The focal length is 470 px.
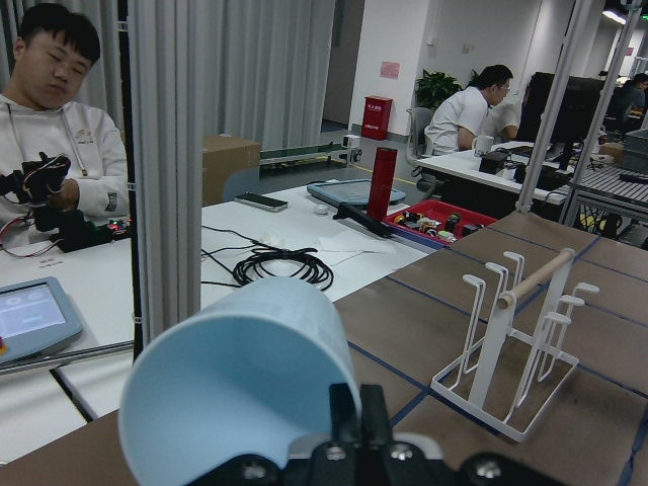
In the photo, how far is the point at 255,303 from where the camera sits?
0.177 m

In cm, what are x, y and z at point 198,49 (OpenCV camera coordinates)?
(-12.1, -18.7, 44.7)

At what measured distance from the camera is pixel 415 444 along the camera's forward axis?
0.387 ft

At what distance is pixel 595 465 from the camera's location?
55.4 cm

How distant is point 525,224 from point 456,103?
1.799 meters

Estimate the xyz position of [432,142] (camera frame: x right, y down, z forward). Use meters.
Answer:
(0.668, -0.645, 2.950)

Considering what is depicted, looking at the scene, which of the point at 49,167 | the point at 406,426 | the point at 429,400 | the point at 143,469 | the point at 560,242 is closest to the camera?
the point at 143,469

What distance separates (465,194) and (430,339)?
157.2cm

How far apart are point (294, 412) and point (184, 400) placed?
0.050 meters

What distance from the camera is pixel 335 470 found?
0.107 m

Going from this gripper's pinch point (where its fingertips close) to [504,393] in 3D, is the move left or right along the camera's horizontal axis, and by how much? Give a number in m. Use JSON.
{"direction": "right", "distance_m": 0.236}

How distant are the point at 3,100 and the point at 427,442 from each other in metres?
1.560

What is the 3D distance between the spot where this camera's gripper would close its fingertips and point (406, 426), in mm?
460

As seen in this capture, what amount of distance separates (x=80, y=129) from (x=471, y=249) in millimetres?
1195

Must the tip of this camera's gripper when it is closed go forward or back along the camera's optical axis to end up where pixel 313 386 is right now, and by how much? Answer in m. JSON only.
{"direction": "forward", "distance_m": 0.054}

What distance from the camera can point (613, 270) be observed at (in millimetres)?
1099

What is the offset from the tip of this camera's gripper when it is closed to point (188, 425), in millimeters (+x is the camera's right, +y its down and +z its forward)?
(-65, 12, 19)

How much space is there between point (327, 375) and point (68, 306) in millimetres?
746

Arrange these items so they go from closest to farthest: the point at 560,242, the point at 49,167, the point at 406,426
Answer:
1. the point at 406,426
2. the point at 49,167
3. the point at 560,242

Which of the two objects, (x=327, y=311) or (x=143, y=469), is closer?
(x=143, y=469)

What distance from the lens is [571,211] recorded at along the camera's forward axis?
1854mm

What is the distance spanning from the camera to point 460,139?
2867 mm

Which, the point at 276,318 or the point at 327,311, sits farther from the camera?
the point at 327,311

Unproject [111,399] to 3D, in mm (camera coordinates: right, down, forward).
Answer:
(-305, 220, 667)

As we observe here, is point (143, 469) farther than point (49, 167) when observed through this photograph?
No

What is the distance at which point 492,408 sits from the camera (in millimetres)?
624

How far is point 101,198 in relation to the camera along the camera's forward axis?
134.3 centimetres
